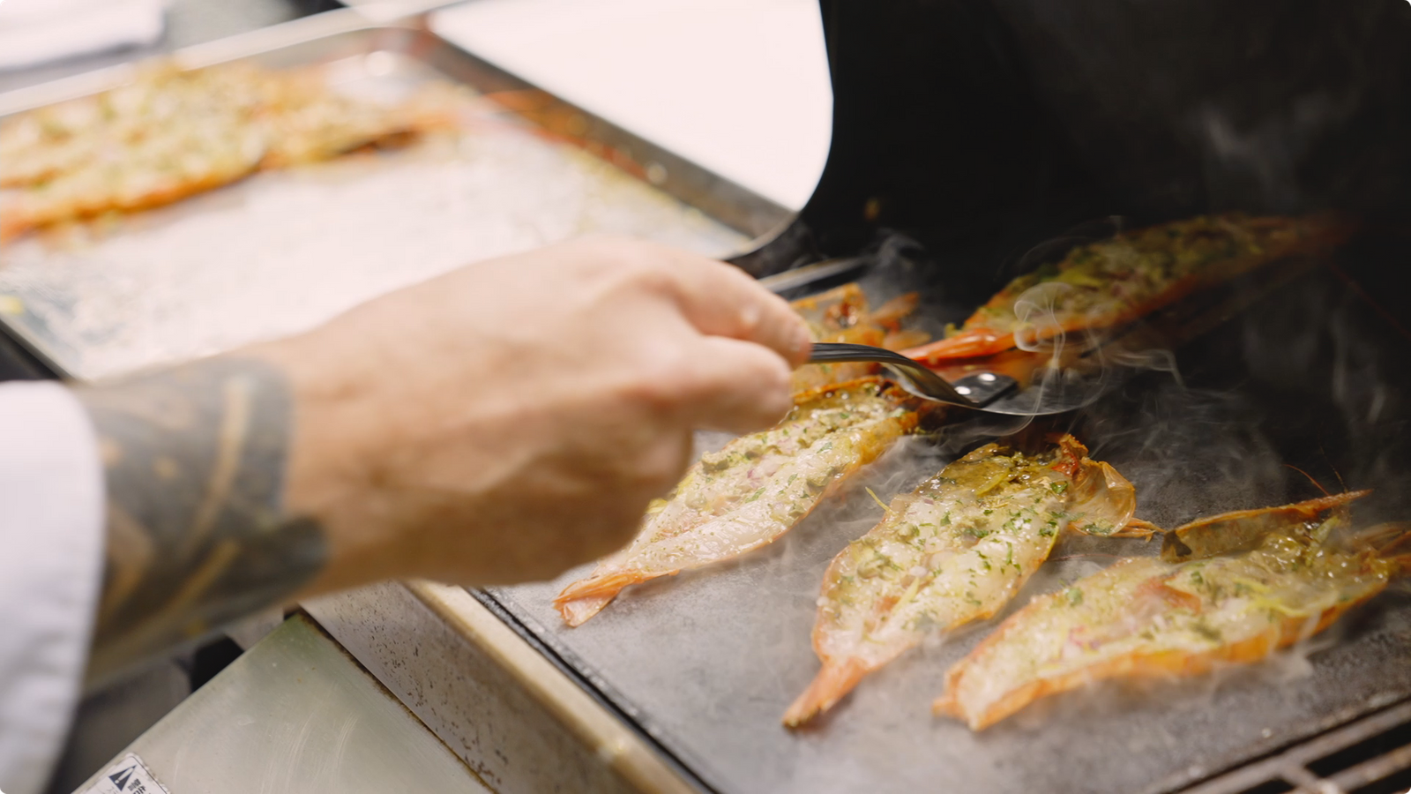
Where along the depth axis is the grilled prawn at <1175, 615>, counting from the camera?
35.0 cm

